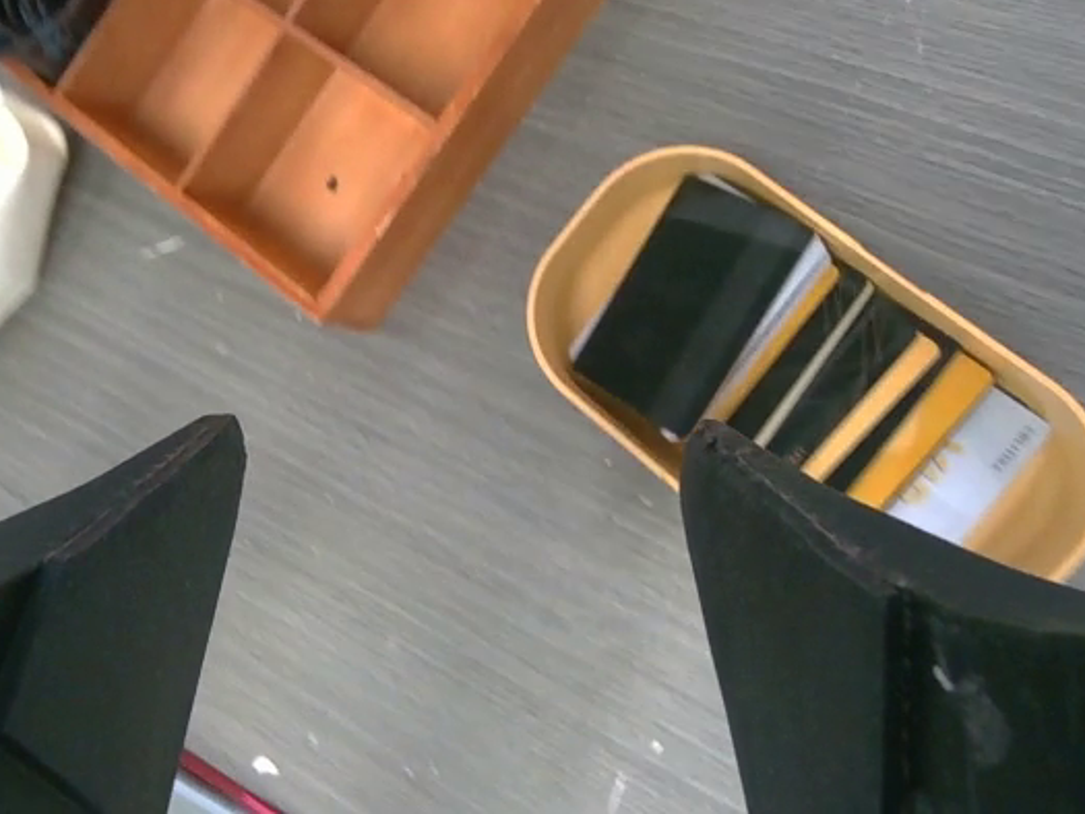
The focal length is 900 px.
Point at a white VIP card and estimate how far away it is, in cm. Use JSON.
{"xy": [943, 503], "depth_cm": 29.9}
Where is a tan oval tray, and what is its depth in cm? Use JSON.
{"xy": [1040, 529], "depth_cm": 28.8}
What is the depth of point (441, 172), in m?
0.348
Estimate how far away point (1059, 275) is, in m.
0.307
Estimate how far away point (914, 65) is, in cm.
32.8
